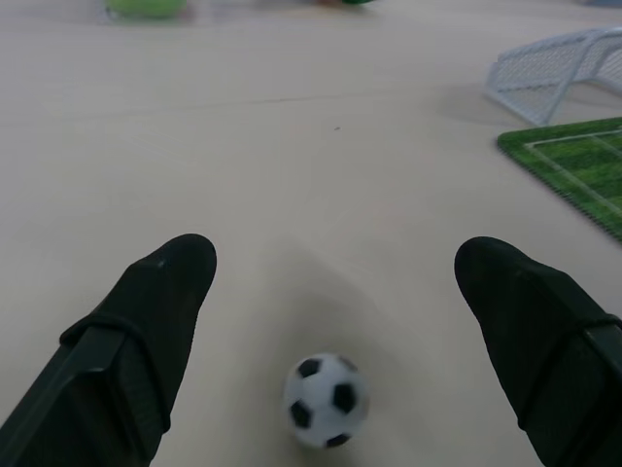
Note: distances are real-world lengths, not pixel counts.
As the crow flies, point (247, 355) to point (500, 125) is 22 cm.
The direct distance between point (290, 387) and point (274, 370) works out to 1 cm.
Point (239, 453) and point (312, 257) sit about 7 cm from each other.
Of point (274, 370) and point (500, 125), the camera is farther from point (500, 125).
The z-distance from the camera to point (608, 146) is 22 cm.
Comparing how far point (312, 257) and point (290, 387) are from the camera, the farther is point (312, 257).
